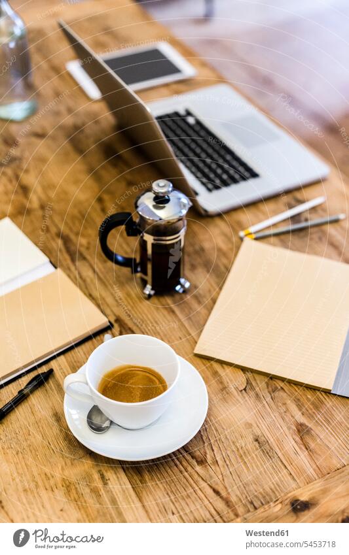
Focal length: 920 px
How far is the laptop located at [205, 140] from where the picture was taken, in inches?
That's 56.0 in.
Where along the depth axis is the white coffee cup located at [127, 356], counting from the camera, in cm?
About 105.7 cm from the camera.
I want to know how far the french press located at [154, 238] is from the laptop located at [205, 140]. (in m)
They're about 0.346 m apart.
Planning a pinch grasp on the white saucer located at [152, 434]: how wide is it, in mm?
149 mm, roughly.
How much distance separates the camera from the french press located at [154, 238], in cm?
112.7 cm or so.
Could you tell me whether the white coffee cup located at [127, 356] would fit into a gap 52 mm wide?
no
